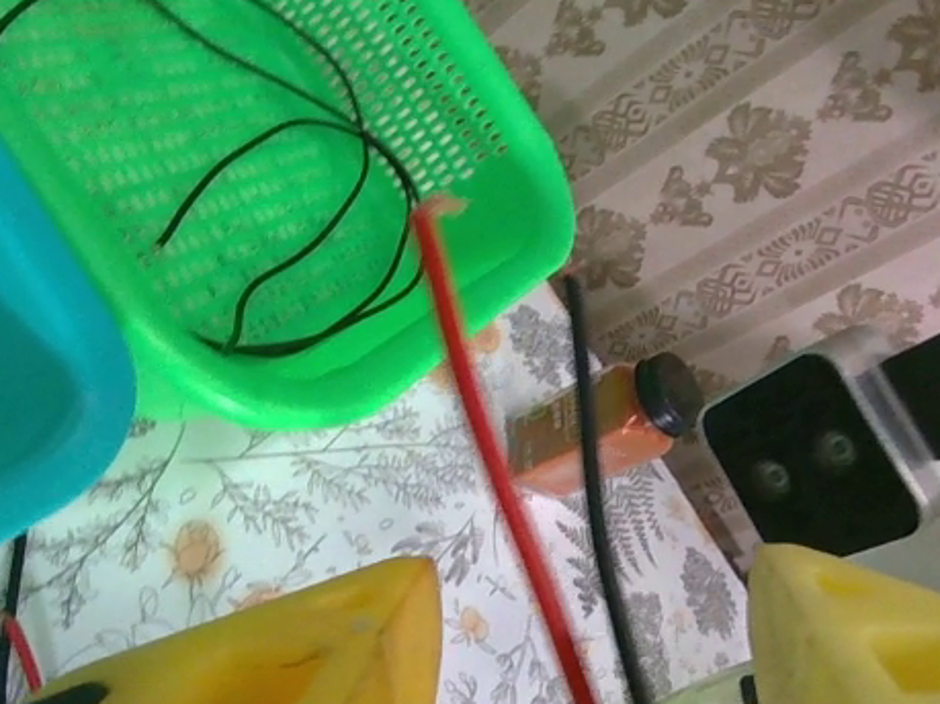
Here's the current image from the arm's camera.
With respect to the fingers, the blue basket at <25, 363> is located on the left.
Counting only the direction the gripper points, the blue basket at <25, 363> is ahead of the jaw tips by 0.093 m.
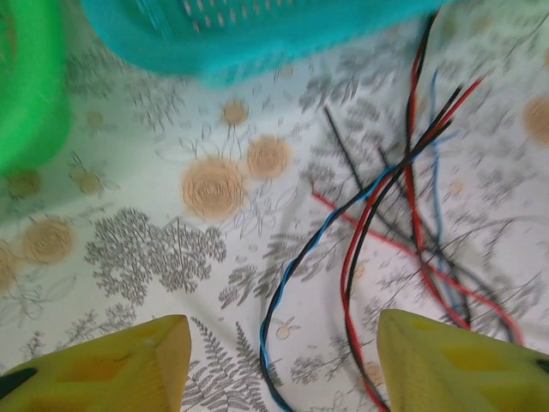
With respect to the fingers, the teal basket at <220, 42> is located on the left.
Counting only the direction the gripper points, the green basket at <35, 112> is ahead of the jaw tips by 0.055 m.
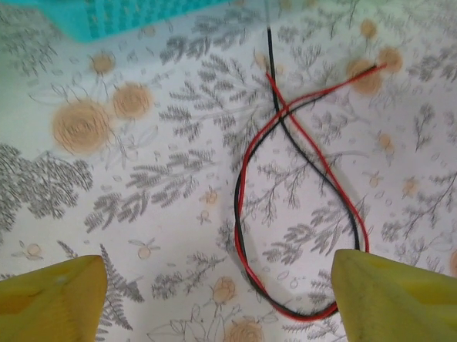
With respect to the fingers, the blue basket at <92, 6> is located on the left.
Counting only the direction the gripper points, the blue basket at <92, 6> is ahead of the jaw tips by 0.121 m.
